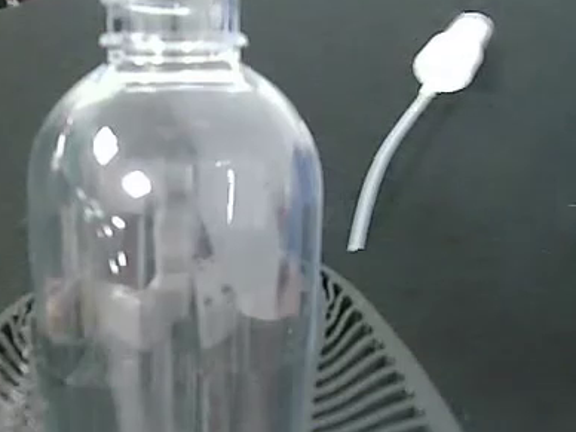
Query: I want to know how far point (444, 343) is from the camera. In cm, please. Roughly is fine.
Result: Estimated at 23 cm.
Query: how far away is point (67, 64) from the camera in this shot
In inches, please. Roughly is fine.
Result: Looks like 14 in.
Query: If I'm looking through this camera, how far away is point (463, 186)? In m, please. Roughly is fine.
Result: 0.28 m or so.
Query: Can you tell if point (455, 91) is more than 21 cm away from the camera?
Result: Yes.
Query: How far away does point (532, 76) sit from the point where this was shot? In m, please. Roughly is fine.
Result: Roughly 0.33 m.
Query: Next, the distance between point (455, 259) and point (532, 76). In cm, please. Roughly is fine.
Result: Approximately 12 cm.
